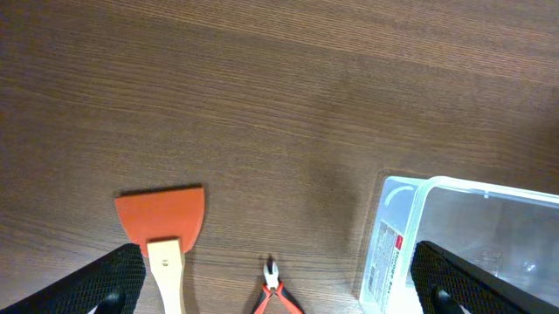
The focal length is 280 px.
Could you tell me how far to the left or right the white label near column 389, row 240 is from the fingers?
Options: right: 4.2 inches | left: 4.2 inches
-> right: 4.2 inches
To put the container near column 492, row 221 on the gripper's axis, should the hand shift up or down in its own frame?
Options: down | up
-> down
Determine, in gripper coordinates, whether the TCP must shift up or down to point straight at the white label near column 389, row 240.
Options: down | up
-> down
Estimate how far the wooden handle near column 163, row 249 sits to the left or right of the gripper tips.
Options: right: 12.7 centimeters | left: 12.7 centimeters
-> left: 12.7 centimeters
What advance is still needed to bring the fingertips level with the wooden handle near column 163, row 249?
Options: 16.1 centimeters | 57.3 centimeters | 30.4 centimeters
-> 16.1 centimeters
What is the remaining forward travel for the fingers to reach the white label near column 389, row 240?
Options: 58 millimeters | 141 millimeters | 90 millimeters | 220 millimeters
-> 141 millimeters
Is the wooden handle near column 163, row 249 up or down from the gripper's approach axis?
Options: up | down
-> down
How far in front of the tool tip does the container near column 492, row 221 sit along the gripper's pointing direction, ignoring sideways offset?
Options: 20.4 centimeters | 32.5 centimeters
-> 20.4 centimeters
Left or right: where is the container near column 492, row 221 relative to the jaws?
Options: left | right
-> right
